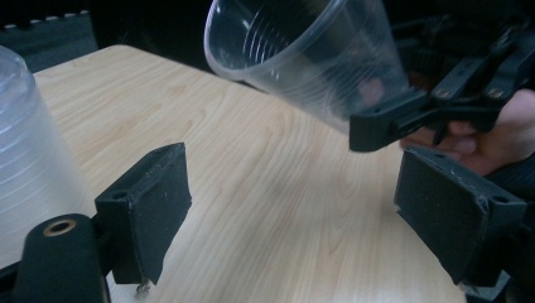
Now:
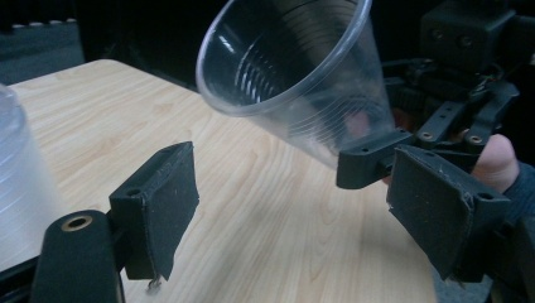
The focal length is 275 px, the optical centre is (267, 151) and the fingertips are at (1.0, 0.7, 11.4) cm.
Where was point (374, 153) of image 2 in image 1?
[386, 114]
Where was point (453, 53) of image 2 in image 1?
[473, 5]
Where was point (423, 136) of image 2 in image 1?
[438, 95]
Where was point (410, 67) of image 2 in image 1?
[426, 26]
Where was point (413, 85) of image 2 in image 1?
[429, 44]
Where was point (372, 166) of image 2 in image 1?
[385, 127]
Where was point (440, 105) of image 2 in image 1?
[458, 62]
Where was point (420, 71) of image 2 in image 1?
[437, 29]
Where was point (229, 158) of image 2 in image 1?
[244, 136]
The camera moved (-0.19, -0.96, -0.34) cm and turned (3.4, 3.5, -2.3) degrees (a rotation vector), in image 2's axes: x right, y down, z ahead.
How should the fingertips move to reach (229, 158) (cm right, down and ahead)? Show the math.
Same point in image 1: (244, 136)
Lens distortion: small
Without the rotation = (244, 136) rotated by (-3.4, -3.5, 2.3) degrees = (227, 151)
Shift in y = 151 - 158 = -7 px, too small to triangulate
Depth by eye ≈ 37.5 cm
Right of the camera = (x - centre x) × depth / focal length = (229 - 267) × 37.5 / 275 = -5.2 cm
Down from the camera = (y - centre y) × depth / focal length = (158 - 151) × 37.5 / 275 = 1.0 cm
Offset = (right, down, depth) - fingertips = (-5.2, 1.0, 37.5) - (1.0, 0.7, 11.4) = (-6.2, 0.3, 26.1) cm
If I closed now, would that point be between the fingertips? no
